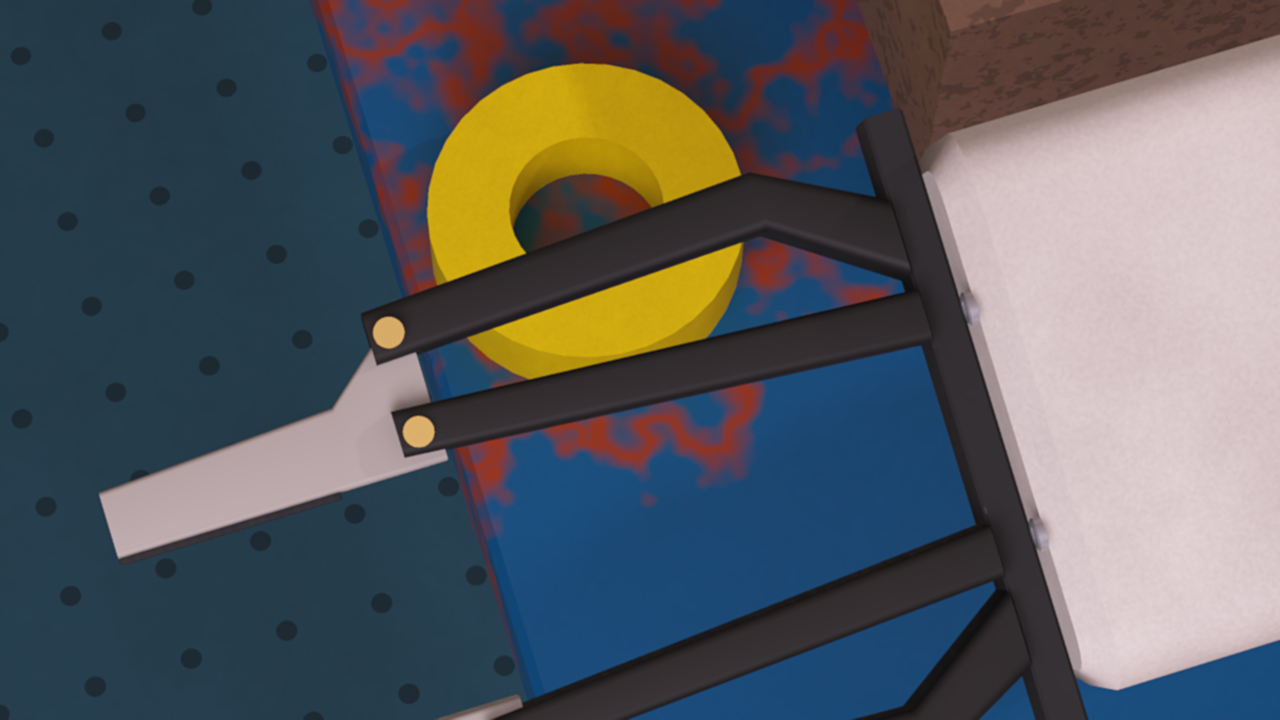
The camera is separated from the point at 1213,46 by 859 mm.
The picture puts the point at 1252,606 at a depth of 596 mm.
The point at 810,515 appears at a camera distance of 854 mm.
Between the point at 346,412 and the point at 264,40, the one that lies farther from the camera is the point at 264,40.
Straight-line distance, the point at 346,412 to the point at 1213,46: 311 mm.
